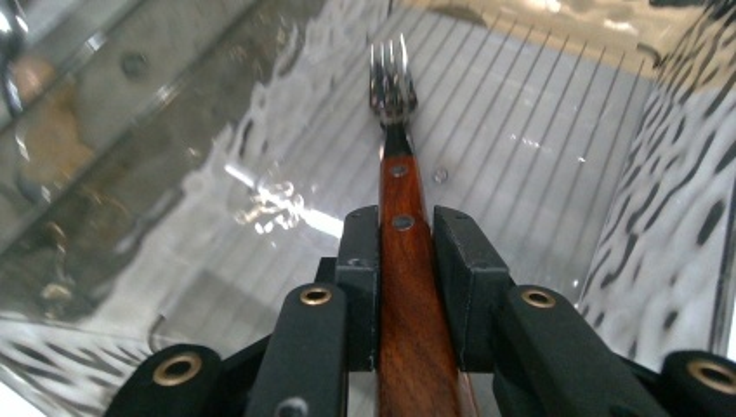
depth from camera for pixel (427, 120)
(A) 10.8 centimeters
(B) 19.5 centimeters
B
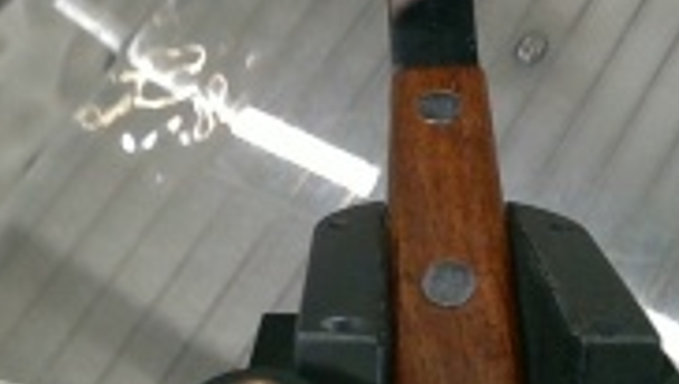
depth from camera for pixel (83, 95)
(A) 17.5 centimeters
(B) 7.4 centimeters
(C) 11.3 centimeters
A
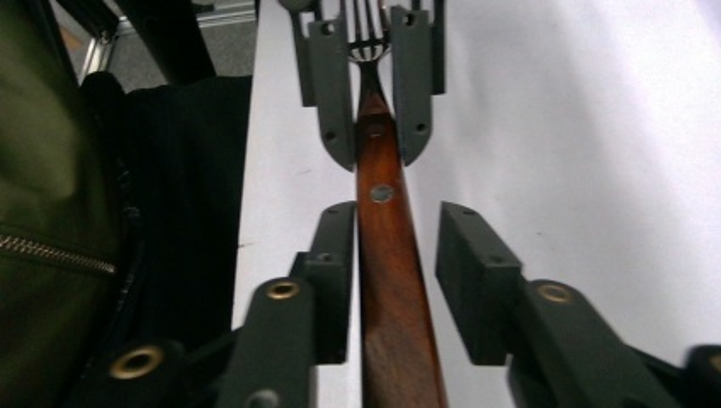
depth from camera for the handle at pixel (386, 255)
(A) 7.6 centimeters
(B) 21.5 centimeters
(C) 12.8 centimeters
A
